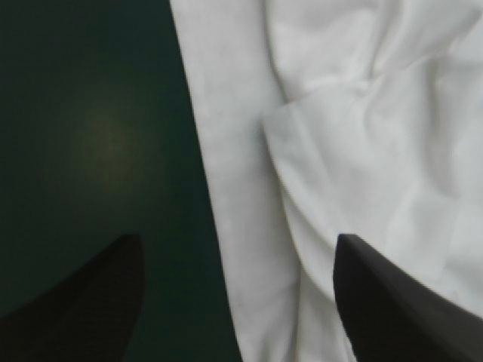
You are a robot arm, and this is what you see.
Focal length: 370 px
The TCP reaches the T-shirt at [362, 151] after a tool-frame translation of 2 inches right, 1 inch up and 3 inches forward.
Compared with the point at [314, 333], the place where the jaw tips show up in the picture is higher.
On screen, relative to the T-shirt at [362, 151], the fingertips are lower.
